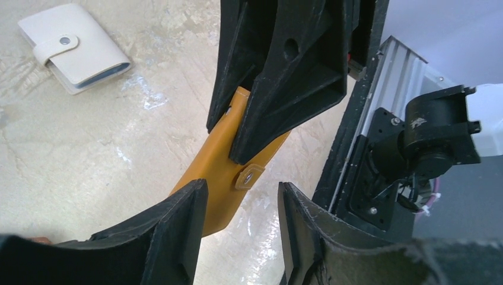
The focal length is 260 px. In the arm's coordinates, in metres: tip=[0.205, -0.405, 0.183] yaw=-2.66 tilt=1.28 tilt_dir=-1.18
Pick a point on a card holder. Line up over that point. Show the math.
Card holder: at (216, 172)
Spot straight below the gripper: (229, 199)
Gap right in the picture ≈ -0.013 m
Gap up in the picture ≈ 0.010 m
Picture right, in the arm's axes = (cos(yaw), sin(yaw)) = (cos(-2.66), sin(-2.66)) = (-0.886, -0.463)
Picture up, in the arm's axes = (-sin(yaw), cos(yaw)) = (0.463, -0.886)
Move = gap right × picture right + gap up × picture up = -0.013 × (-0.886, -0.463) + 0.010 × (0.463, -0.886) = (0.016, -0.003) m
Goal = tip + move = (0.205, -0.405) + (0.016, -0.003) = (0.221, -0.408) m
Distance to move = √(0.016² + (-0.003)²) = 0.016 m
Lined up before moving (within 0.02 m)? 0.016 < 0.02, so yes
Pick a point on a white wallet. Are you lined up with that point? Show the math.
White wallet: at (73, 48)
Spot straight below the gripper: (229, 199)
Gap right in the picture ≈ -0.172 m
Gap up in the picture ≈ 0.184 m
Picture right, in the arm's axes = (cos(yaw), sin(yaw)) = (cos(-2.66), sin(-2.66)) = (-0.886, -0.463)
Picture up, in the arm's axes = (-sin(yaw), cos(yaw)) = (0.463, -0.886)
Move = gap right × picture right + gap up × picture up = -0.172 × (-0.886, -0.463) + 0.184 × (0.463, -0.886) = (0.238, -0.083) m
Goal = tip + move = (0.205, -0.405) + (0.238, -0.083) = (0.443, -0.488) m
Distance to move = √(0.238² + (-0.083)²) = 0.252 m
Lined up (within 0.02 m)? 0.252 ≥ 0.02, so no
